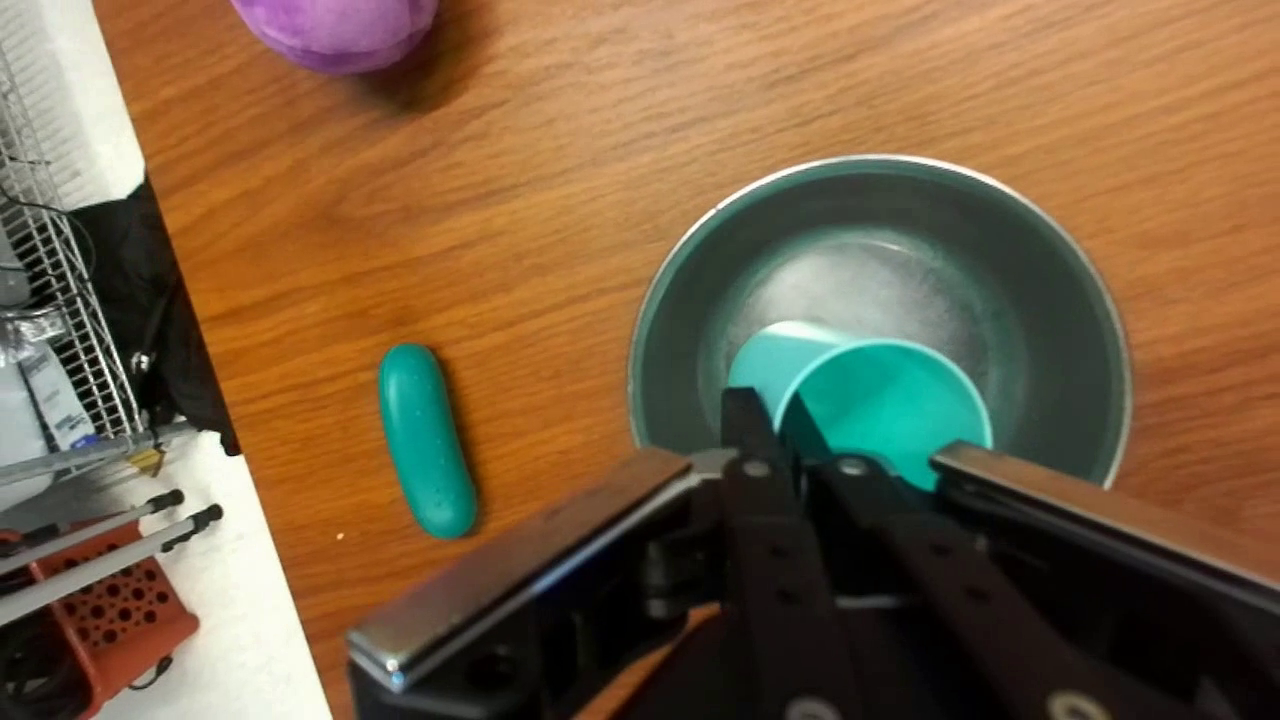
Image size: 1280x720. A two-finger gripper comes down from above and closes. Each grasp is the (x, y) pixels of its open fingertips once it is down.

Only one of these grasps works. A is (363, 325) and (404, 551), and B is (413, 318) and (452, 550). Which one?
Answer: B

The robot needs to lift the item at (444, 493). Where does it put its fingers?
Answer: [[420, 318], [457, 549]]

